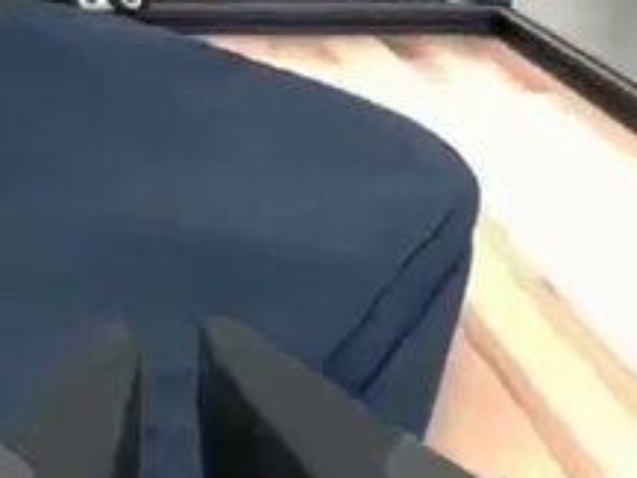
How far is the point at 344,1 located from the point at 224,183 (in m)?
0.508

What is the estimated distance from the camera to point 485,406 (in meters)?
0.384

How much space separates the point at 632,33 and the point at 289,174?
3230 millimetres

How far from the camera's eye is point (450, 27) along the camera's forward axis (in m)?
0.790

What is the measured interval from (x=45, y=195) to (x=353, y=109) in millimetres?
142

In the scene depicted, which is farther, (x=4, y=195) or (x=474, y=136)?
(x=474, y=136)

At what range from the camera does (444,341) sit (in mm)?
335

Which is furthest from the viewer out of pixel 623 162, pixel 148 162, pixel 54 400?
pixel 623 162

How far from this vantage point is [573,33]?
3313 millimetres

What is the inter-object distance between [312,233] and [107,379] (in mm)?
243

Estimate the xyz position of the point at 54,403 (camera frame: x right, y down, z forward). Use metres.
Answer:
(-0.022, 0.014, 0.079)

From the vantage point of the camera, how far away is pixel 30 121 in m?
0.320

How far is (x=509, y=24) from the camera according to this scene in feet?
2.576

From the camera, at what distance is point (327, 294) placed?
31.0 cm

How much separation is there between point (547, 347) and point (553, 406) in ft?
0.126

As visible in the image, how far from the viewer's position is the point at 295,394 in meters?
0.086

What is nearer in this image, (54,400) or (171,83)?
(54,400)

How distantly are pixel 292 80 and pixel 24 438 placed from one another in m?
0.334

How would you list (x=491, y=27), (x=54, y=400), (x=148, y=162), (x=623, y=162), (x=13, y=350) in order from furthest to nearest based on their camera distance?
(x=491, y=27) → (x=623, y=162) → (x=148, y=162) → (x=13, y=350) → (x=54, y=400)

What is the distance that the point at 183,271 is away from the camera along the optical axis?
29.4 centimetres

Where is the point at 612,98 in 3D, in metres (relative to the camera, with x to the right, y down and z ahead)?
(0.182, -0.092, 0.674)

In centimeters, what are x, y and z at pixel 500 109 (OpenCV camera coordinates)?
(11.1, -8.3, 65.1)
